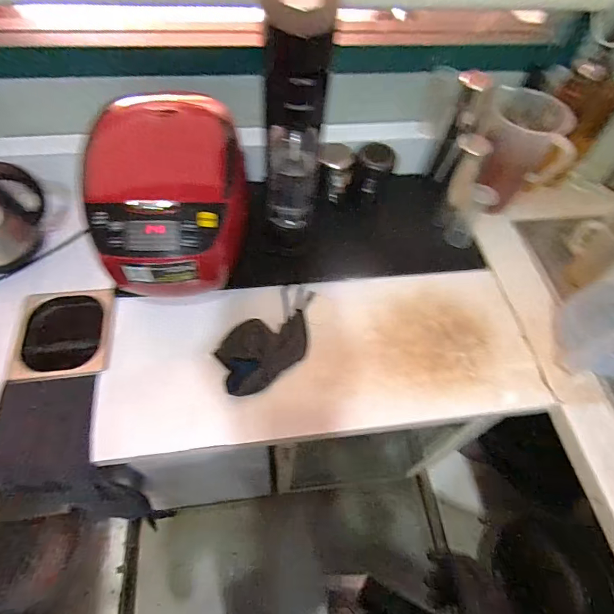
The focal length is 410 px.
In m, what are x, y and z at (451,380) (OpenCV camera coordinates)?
(0.252, 0.129, 0.706)

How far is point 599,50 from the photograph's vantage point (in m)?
0.848

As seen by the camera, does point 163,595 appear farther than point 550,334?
Yes

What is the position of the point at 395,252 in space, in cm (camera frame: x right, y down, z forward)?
(19.8, -12.1, 91.0)

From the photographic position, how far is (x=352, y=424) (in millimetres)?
657

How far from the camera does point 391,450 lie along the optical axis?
1.455 metres

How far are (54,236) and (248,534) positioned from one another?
1079mm

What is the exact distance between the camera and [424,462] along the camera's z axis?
54.72 inches

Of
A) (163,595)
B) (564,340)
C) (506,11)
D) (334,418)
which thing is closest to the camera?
(334,418)

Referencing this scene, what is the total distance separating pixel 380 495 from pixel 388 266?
91.9 cm

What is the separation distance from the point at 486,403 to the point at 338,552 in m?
0.982

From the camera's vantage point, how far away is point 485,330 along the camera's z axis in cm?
77.2

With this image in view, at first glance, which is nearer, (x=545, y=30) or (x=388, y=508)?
(x=545, y=30)

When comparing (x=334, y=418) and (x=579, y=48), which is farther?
(x=579, y=48)

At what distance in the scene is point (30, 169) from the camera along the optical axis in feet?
2.401

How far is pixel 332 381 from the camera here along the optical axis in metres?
0.696

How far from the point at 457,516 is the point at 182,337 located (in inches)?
43.36

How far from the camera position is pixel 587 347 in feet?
2.376

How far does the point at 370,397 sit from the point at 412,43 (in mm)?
786

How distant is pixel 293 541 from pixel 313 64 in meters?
1.380

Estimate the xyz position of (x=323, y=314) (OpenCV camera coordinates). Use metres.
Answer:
(0.031, 0.014, 0.763)

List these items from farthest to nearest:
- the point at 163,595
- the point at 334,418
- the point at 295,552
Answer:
1. the point at 295,552
2. the point at 163,595
3. the point at 334,418

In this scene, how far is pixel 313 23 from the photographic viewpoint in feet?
1.787
